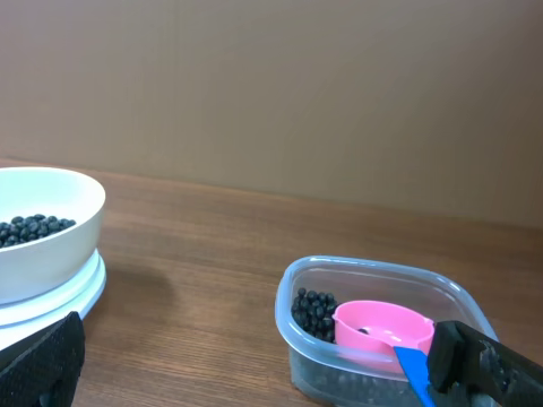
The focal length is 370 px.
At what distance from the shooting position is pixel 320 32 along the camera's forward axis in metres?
0.530

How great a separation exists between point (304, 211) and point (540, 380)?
52.3cm

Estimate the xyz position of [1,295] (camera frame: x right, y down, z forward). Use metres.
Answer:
(-0.204, 0.070, 0.270)

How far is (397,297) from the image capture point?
1.108ft

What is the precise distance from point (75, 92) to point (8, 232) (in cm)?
33.9

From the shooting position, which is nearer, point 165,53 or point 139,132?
point 165,53

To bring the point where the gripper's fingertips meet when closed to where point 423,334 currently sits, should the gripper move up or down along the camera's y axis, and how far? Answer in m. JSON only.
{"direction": "down", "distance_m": 0.067}

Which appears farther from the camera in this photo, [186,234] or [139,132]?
[139,132]

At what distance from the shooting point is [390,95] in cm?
55.8

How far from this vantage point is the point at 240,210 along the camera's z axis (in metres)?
0.564

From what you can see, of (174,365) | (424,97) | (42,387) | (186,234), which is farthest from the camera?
(424,97)

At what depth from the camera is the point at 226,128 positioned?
60.3 centimetres

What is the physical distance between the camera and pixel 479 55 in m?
0.525

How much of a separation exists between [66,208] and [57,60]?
330 mm

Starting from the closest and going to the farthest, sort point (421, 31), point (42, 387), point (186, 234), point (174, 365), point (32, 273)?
point (42, 387)
point (32, 273)
point (174, 365)
point (186, 234)
point (421, 31)

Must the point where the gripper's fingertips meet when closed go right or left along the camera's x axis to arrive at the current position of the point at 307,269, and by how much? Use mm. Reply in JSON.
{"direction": "right", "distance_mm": 34}

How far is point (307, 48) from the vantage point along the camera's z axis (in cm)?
54.0

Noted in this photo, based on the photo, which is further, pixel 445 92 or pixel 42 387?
pixel 445 92

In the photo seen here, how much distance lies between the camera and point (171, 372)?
0.296 m

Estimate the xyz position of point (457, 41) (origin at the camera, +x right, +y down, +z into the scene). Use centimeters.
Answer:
(26.2, -22.9, 51.9)

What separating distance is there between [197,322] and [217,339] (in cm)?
2.9

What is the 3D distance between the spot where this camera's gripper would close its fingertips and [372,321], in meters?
0.246

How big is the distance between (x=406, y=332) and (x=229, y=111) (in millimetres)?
424

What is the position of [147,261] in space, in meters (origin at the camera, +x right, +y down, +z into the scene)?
(-0.145, 0.068, 0.425)

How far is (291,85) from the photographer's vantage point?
1.854 ft

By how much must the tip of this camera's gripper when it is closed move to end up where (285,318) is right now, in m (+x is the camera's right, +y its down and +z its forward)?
(0.012, 0.048, 0.170)

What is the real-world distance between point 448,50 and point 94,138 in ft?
1.907
